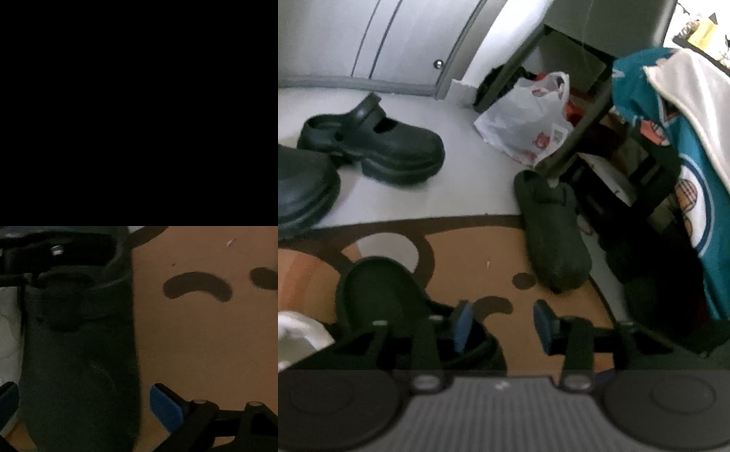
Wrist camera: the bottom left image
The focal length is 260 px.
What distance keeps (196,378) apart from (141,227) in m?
0.188

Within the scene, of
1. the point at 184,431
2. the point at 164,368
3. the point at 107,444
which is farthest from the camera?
the point at 164,368

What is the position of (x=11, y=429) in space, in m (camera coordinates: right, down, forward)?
(-0.136, 0.102, 0.247)

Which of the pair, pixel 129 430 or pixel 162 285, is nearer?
pixel 129 430

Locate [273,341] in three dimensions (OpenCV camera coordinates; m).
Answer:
(0.146, 0.004, 0.248)

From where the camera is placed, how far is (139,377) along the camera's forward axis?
0.809 ft

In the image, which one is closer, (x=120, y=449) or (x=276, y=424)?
(x=276, y=424)

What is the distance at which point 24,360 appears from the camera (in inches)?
9.13

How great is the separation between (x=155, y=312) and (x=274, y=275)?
0.498 feet

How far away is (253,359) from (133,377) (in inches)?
4.91

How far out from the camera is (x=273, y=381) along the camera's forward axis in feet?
0.783

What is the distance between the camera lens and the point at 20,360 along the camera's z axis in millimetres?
239

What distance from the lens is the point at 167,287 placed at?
273 mm

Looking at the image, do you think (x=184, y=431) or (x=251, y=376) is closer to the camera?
(x=184, y=431)

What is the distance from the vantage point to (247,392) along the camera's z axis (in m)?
0.239

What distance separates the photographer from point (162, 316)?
0.870ft

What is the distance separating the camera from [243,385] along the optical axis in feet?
0.790

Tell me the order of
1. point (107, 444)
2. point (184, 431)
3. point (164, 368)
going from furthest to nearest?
point (164, 368) → point (107, 444) → point (184, 431)

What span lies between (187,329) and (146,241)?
115 mm

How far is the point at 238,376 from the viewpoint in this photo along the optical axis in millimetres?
243

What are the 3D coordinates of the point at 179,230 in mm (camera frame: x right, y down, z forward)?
(53, -130, 290)

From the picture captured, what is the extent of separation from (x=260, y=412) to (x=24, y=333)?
222mm

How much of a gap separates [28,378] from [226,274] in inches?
9.23
